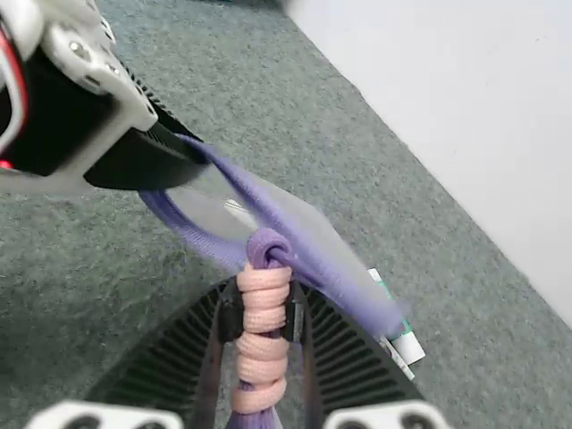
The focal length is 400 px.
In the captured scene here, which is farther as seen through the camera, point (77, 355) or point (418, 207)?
point (418, 207)

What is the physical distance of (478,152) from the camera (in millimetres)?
475

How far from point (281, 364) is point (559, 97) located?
0.421 m

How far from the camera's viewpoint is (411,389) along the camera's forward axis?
0.082m

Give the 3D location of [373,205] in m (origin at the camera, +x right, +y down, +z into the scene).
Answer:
(0.084, -0.011, 0.434)

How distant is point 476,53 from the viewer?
44.4 cm

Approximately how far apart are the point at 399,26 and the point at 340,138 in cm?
15.7

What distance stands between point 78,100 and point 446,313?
1.204ft

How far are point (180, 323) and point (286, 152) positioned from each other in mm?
335

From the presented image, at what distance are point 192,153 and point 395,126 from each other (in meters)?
0.418

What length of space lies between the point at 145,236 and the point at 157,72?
194 mm

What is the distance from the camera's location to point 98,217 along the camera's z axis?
29.0 centimetres

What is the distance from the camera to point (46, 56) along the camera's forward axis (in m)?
0.096

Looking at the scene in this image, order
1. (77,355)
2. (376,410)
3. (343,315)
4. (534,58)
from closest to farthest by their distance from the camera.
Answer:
(376,410) < (343,315) < (77,355) < (534,58)

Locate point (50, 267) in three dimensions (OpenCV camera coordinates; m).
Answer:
(-0.155, 0.034, 0.257)

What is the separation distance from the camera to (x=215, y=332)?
10.5 centimetres

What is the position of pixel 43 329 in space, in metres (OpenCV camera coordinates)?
(-0.147, 0.067, 0.235)

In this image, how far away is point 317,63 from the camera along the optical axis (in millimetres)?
558

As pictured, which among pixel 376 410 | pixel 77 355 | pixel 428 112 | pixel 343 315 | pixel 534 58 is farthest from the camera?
pixel 428 112

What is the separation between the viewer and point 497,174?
1.540ft

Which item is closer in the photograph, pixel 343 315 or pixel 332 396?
pixel 332 396

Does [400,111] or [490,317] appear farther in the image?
[400,111]

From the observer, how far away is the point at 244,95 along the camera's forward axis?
44.6 cm
